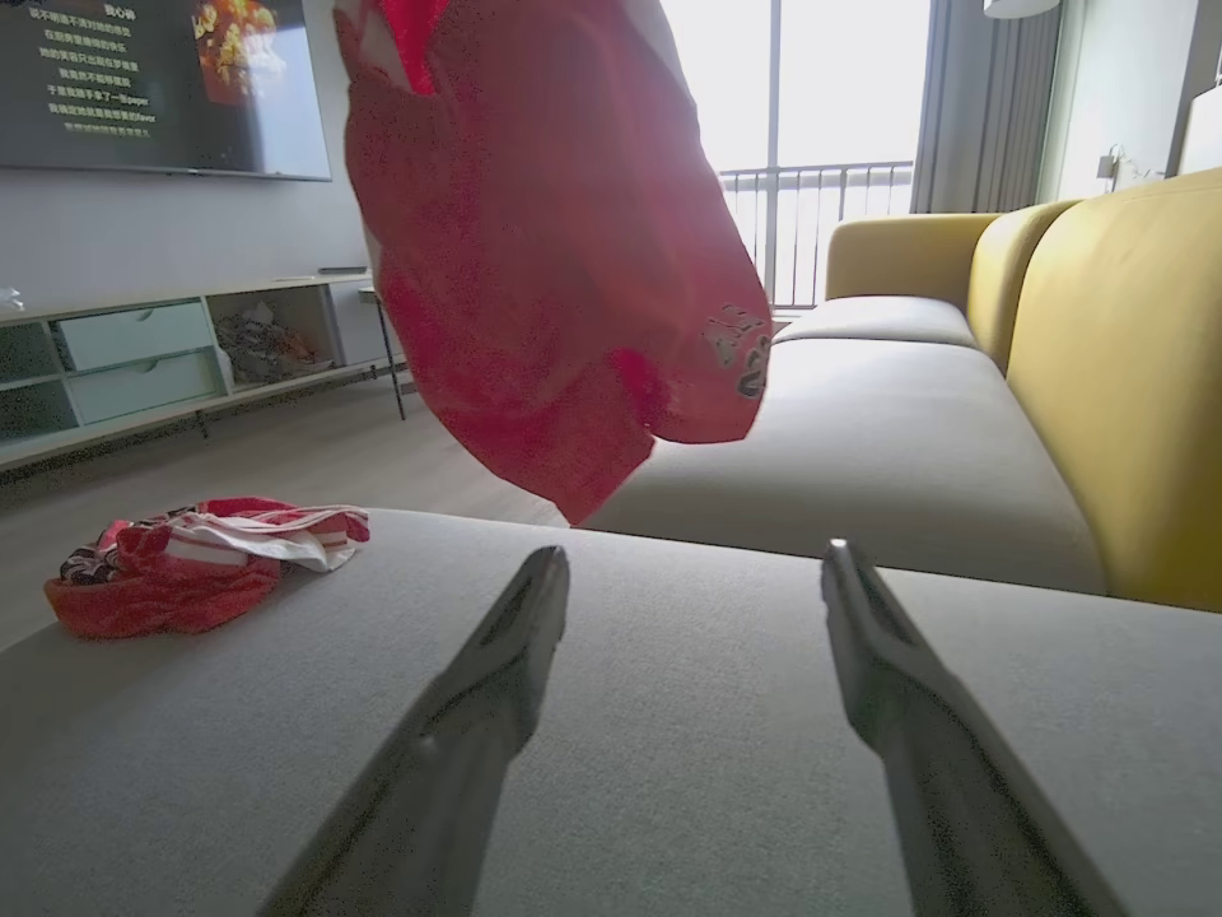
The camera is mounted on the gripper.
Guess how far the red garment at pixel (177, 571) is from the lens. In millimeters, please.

Approx. 404 millimeters.

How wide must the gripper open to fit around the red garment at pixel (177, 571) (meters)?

Approx. 0.082 meters.

